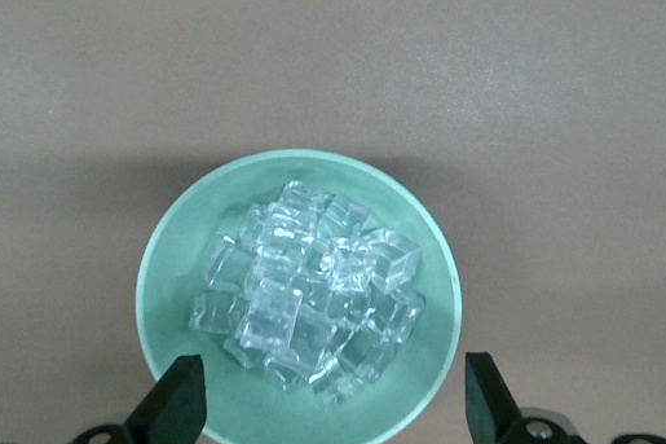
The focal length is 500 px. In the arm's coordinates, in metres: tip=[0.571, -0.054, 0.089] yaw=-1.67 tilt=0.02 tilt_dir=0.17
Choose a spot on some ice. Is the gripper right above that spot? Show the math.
Ice: at (307, 293)
Where the gripper would land: (343, 301)
Gap right in the image ≈ -0.018 m
Gap up in the image ≈ 0.004 m
Image right, in the arm's axes = (cos(yaw), sin(yaw)) = (cos(-1.67), sin(-1.67)) = (-0.099, -0.995)
Image up, in the arm's axes = (-sin(yaw), cos(yaw)) = (0.995, -0.099)
Move = gap right × image right + gap up × image up = -0.018 × (-0.099, -0.995) + 0.004 × (0.995, -0.099) = (0.006, 0.018) m
Goal = tip + move = (0.571, -0.054) + (0.006, 0.018) = (0.577, -0.036) m
Length of the move = √(0.006² + 0.018²) = 0.019 m
Lined up (within 0.02 m)? 0.019 < 0.02, so yes
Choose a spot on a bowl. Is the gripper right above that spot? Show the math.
Bowl: at (175, 250)
Where the gripper would land: (343, 301)
Gap right in the image ≈ -0.073 m
Gap up in the image ≈ 0.028 m
Image right, in the arm's axes = (cos(yaw), sin(yaw)) = (cos(-1.67), sin(-1.67)) = (-0.099, -0.995)
Image up, in the arm's axes = (-sin(yaw), cos(yaw)) = (0.995, -0.099)
Move = gap right × image right + gap up × image up = -0.073 × (-0.099, -0.995) + 0.028 × (0.995, -0.099) = (0.035, 0.070) m
Goal = tip + move = (0.571, -0.054) + (0.035, 0.070) = (0.606, 0.016) m
Length of the move = √(0.035² + 0.070²) = 0.078 m
Lined up (within 0.02 m)? 0.078 ≥ 0.02, so no
